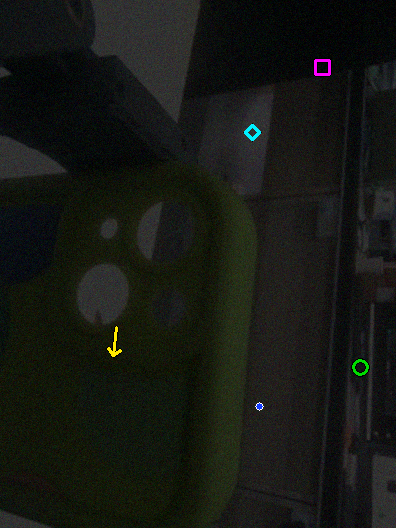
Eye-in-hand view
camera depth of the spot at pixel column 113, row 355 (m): 0.07
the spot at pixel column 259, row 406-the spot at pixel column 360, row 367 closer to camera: spot at pixel column 259, row 406
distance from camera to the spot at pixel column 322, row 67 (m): 1.30
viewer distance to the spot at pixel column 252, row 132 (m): 2.65
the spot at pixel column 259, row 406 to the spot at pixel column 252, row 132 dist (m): 1.81
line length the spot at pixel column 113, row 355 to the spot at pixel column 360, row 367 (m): 1.85
